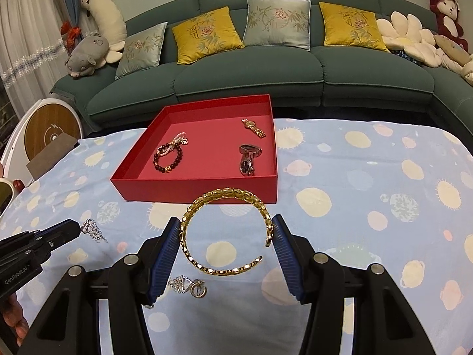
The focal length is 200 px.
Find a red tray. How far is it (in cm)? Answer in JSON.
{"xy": [191, 189], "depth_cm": 25.5}
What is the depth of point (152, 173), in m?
0.345
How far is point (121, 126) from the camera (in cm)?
128.9
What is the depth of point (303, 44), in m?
0.965
